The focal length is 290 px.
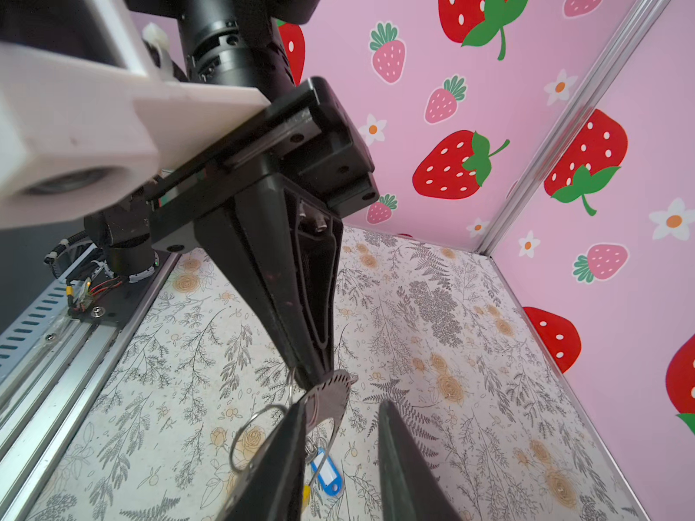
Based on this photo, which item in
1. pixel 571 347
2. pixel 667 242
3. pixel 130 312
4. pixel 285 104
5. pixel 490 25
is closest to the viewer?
pixel 285 104

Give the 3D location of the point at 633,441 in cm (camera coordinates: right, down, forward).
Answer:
(43.9, 26.0, 46.4)

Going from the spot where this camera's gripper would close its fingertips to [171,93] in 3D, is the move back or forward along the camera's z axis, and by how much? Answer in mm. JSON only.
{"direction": "back", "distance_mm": 20}

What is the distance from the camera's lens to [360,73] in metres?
0.584

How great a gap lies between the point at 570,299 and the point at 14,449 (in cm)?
84.2

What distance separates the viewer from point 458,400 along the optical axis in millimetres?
459

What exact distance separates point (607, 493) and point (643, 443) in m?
0.100

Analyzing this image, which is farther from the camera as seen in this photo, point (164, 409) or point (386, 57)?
point (386, 57)

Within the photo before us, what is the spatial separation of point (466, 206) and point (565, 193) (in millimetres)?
210

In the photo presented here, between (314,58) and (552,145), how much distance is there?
0.554 m

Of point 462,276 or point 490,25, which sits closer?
point 490,25

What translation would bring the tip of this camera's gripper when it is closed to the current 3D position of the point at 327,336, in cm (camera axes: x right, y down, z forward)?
(-0.6, -1.6, 3.9)

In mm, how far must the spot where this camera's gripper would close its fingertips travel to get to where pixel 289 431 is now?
21

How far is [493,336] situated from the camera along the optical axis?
0.582 metres

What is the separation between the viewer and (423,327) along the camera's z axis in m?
0.550

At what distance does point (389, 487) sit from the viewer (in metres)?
0.075

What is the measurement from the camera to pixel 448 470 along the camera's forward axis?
38.2 centimetres

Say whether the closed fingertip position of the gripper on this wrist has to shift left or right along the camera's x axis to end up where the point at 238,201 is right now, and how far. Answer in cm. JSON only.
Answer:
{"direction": "left", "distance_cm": 4.0}

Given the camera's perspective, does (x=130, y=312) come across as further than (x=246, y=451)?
Yes

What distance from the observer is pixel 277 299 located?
118 millimetres

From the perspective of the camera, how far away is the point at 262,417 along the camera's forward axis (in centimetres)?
36.4

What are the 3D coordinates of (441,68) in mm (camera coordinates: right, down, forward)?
(188, -363, 586)

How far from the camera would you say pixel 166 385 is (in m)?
0.359

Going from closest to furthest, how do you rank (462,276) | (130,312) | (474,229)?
1. (130,312)
2. (462,276)
3. (474,229)

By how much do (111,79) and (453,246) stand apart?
875 millimetres

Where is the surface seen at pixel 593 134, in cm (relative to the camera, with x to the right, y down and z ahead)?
(50.8, -24.5, 61.0)

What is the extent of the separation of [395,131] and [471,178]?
0.759 feet
